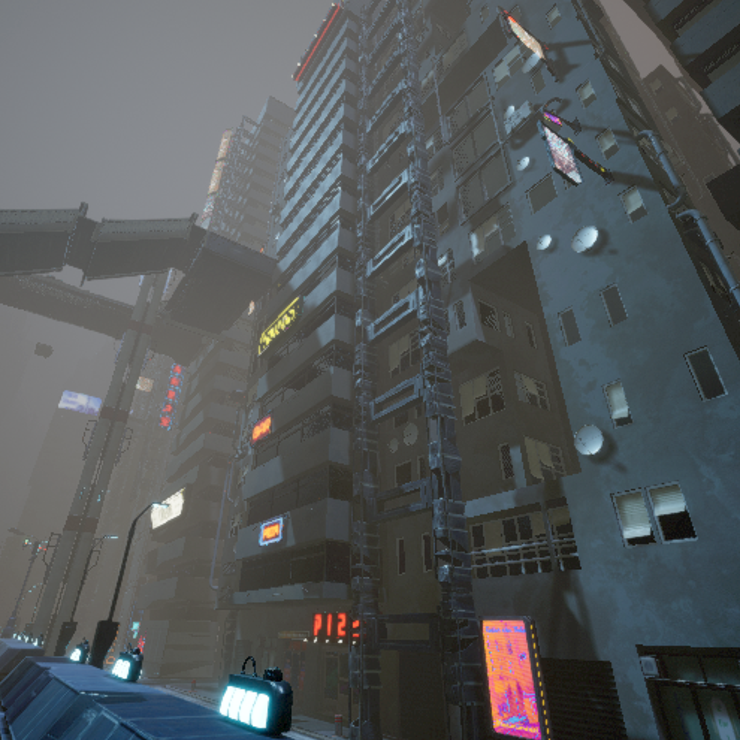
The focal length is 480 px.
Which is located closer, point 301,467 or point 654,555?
point 654,555

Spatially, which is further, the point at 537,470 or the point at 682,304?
the point at 537,470

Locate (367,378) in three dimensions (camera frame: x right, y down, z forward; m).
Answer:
(-0.21, 0.34, 22.41)

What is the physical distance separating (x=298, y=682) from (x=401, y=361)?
1566cm

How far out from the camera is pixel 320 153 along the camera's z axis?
3402 cm

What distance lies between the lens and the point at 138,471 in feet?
220

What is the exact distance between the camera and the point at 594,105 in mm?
17650

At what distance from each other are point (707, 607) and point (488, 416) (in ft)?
31.2

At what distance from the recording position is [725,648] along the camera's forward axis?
1111cm

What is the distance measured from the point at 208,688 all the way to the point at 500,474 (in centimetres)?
2348

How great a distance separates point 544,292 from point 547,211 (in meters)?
3.37

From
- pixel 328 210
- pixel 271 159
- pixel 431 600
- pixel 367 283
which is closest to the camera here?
pixel 431 600

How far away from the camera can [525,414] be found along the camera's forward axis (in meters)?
19.3

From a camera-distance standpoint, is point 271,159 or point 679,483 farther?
point 271,159

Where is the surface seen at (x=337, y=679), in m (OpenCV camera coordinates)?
(-1.49, 13.03, 21.26)

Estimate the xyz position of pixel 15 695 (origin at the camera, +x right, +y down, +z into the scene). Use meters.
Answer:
(-8.12, 7.40, 10.92)

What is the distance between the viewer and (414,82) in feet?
88.0

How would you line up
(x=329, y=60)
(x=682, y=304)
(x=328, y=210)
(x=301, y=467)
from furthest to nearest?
(x=329, y=60), (x=328, y=210), (x=301, y=467), (x=682, y=304)

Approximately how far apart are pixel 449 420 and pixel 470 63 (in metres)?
21.9

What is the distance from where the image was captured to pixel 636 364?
13.9m

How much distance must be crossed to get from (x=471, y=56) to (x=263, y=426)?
24152mm

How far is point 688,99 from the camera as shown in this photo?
31.0m

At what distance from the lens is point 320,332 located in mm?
24435
